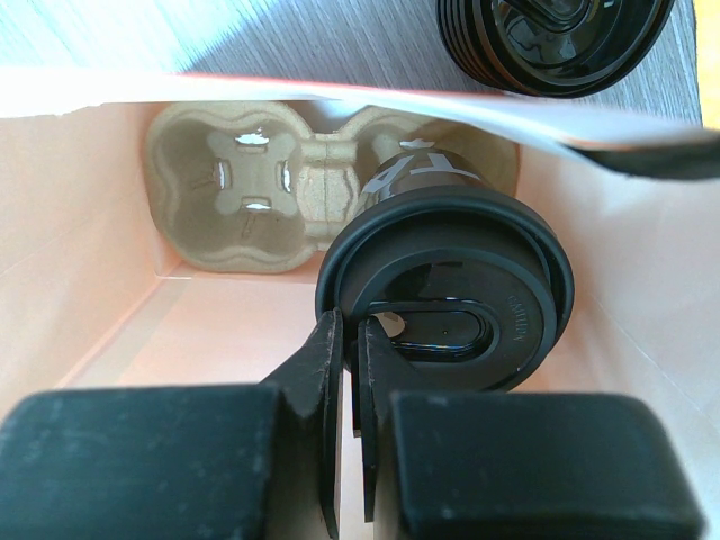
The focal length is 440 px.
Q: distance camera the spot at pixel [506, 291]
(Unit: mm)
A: 138
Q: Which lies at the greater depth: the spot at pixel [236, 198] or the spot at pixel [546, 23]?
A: spot at pixel [236, 198]
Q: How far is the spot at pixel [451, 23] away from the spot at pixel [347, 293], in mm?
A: 166
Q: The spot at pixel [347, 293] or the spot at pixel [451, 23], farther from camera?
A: spot at pixel [451, 23]
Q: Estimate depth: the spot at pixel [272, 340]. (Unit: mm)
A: 242
